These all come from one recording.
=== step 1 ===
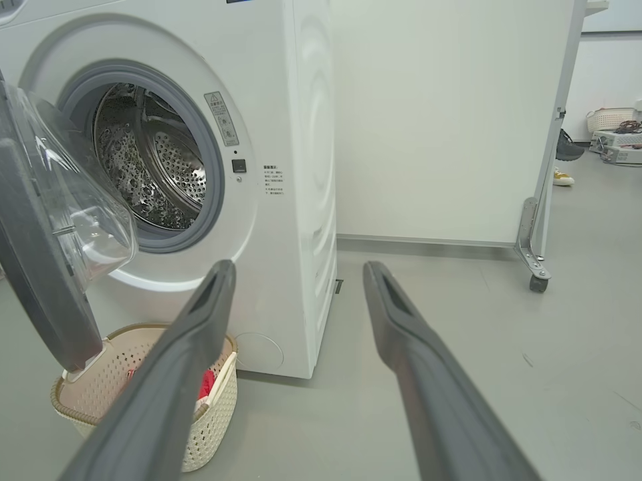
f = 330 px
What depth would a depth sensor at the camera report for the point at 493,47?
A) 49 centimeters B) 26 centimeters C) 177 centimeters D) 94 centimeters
D
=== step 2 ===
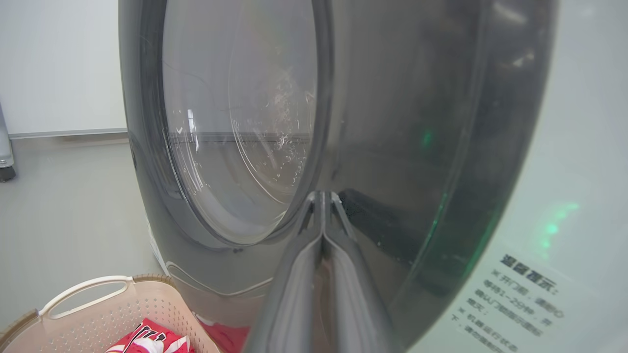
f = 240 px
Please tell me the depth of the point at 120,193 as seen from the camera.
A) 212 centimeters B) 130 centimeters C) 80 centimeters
C
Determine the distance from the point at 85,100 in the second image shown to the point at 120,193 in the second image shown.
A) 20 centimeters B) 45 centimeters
B
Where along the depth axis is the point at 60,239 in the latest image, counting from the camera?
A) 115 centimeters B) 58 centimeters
B
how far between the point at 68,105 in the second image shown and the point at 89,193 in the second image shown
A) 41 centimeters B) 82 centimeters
A
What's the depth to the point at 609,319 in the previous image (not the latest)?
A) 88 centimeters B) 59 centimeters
A
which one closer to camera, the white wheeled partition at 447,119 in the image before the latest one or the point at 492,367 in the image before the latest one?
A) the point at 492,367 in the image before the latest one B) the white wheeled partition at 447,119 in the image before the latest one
A
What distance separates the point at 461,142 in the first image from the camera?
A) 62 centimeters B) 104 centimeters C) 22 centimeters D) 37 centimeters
B
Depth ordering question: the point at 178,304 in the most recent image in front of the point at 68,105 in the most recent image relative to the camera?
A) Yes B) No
A
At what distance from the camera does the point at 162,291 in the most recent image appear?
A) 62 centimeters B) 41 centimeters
B
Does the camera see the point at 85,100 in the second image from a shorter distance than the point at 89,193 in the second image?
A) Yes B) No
B
